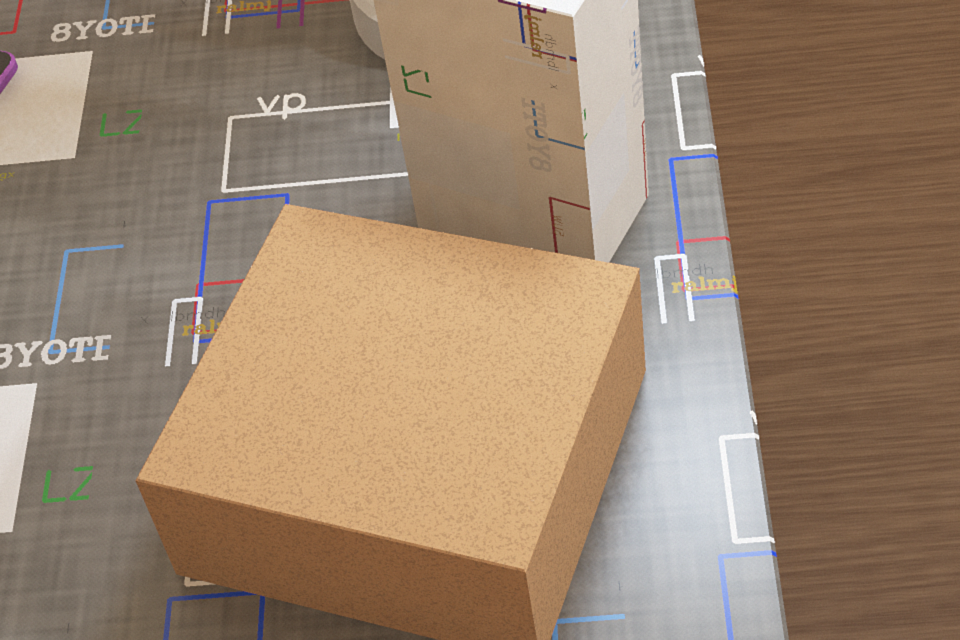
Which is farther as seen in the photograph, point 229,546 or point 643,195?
point 643,195

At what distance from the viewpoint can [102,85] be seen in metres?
1.029

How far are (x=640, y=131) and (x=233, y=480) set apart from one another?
0.273 meters

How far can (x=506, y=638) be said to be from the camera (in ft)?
2.486

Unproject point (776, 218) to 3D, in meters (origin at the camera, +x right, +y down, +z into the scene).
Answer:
(0.302, -0.104, 1.889)

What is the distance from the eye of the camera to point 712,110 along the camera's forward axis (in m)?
1.999

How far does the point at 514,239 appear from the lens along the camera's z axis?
901 mm

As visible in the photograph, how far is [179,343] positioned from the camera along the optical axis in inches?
35.48

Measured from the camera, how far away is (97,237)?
3.129ft

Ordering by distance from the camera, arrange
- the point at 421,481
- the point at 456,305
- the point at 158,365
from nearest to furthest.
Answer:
the point at 421,481 < the point at 456,305 < the point at 158,365

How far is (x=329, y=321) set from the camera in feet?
2.632

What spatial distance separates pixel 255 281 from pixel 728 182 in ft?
3.838

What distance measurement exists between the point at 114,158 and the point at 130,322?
0.119m

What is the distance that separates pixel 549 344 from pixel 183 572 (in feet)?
0.624

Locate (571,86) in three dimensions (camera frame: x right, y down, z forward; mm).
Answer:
(40, -101, 800)

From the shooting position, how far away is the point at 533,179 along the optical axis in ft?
2.821

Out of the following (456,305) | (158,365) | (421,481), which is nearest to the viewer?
(421,481)

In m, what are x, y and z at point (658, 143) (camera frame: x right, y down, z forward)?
(0.092, -0.091, 0.953)

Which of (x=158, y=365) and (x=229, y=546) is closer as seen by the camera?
(x=229, y=546)

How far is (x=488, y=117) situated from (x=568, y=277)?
0.294ft

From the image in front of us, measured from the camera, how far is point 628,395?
832 mm

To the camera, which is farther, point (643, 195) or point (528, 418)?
point (643, 195)

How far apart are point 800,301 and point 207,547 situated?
1.123 m
